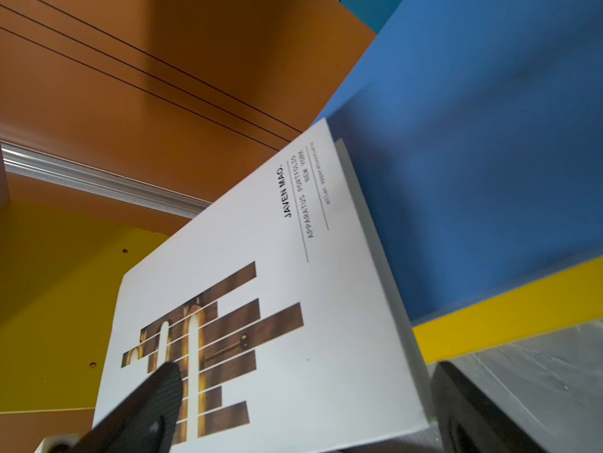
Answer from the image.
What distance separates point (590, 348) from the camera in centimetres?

19.0

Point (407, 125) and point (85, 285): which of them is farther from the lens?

point (85, 285)

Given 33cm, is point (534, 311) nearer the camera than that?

Yep.

